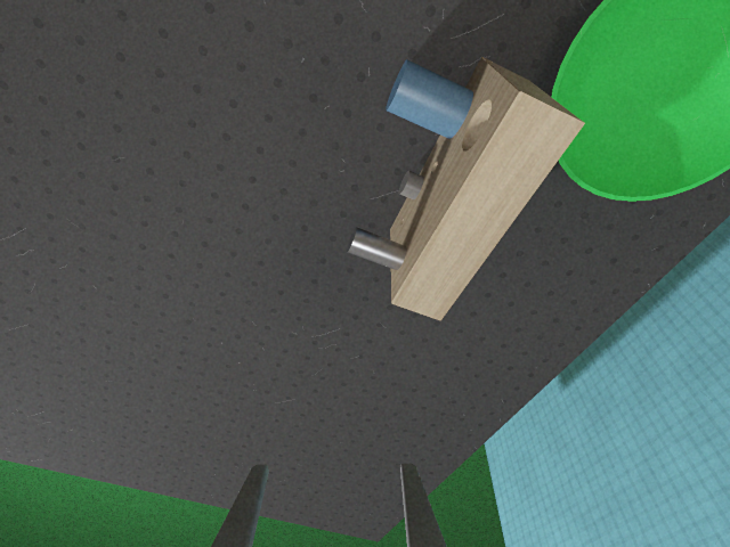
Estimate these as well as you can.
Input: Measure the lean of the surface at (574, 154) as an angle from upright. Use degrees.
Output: 41
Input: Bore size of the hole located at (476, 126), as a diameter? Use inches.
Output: 1.1
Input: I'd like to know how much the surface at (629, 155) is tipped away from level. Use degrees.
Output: 31
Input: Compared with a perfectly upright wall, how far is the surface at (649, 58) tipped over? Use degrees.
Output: 90
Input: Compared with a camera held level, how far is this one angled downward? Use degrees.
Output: 54
